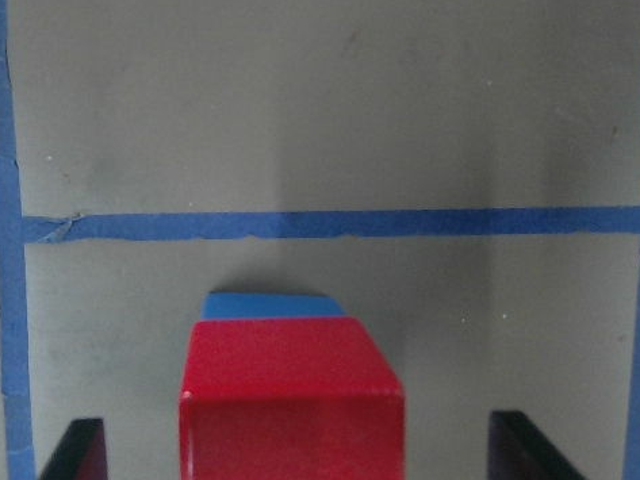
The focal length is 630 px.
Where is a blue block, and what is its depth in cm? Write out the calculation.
Position in the image: (272, 307)
Opposite edges: (203, 306), (338, 306)
Apparent size = 338 - 203 = 135 px
True size ≈ 4.7 cm
Depth = focal length · true size / apparent size = 630 · 4.7 / 135 = 21.9 cm
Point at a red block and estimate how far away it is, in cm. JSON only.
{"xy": [292, 432], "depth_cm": 14.0}
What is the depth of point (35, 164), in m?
0.22
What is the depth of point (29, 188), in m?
0.22
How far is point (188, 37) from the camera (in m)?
0.22
